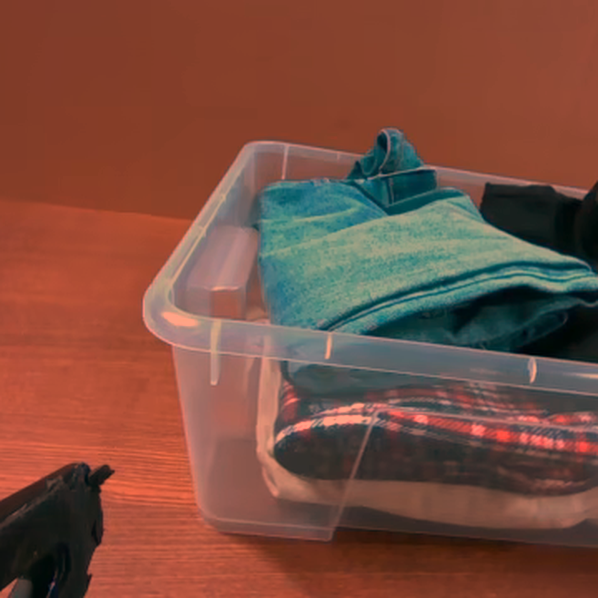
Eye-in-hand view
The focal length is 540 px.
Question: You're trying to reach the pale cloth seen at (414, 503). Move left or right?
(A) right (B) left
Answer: A

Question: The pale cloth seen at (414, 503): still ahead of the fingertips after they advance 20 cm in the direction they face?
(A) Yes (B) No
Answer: B

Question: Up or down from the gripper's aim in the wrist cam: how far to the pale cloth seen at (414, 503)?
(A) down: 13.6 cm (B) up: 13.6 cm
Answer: A

